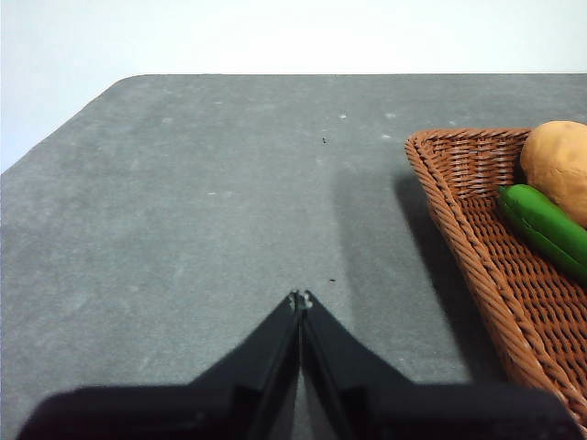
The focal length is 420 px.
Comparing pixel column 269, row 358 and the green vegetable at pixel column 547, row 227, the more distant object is the green vegetable at pixel column 547, row 227.
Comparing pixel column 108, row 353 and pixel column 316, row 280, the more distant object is pixel column 316, row 280.
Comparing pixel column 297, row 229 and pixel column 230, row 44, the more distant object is pixel column 230, row 44.
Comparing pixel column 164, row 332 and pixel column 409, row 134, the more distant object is pixel column 409, row 134.
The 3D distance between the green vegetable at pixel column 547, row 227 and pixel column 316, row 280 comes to 16.8 cm.
